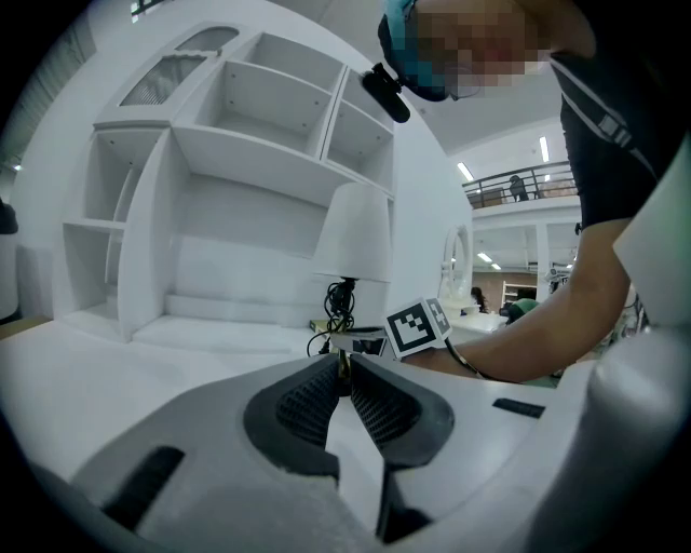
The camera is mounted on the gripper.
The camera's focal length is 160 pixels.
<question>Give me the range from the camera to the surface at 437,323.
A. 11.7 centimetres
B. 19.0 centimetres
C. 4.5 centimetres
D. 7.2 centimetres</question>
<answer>B. 19.0 centimetres</answer>
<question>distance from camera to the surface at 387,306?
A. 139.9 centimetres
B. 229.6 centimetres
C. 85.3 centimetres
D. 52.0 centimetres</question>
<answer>D. 52.0 centimetres</answer>
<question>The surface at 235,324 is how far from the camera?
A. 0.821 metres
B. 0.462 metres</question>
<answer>B. 0.462 metres</answer>
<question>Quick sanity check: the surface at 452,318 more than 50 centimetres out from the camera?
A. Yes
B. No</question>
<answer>A. Yes</answer>
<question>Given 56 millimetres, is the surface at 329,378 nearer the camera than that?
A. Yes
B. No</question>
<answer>B. No</answer>
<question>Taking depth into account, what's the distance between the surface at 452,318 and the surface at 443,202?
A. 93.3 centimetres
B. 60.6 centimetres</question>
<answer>A. 93.3 centimetres</answer>
